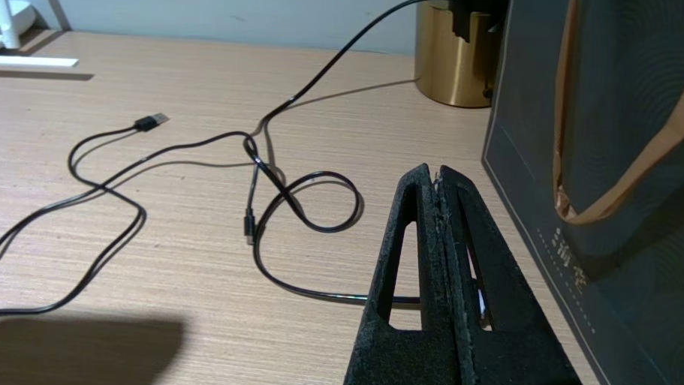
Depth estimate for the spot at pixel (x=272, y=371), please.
Maybe 320mm.

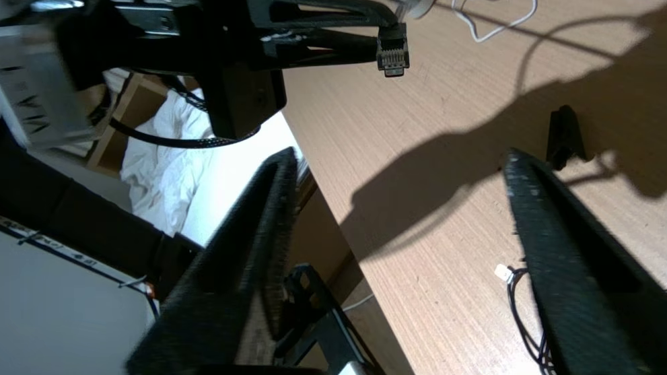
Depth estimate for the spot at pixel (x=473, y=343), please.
Maybe 418mm.

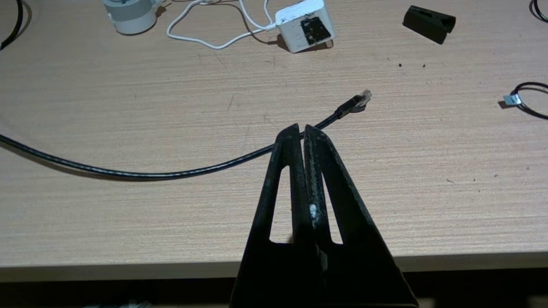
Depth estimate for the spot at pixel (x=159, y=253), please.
Maybe 299mm.

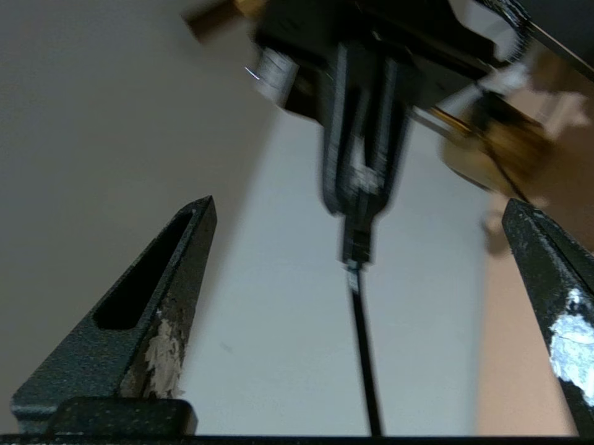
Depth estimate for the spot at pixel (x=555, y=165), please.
Maybe 558mm.

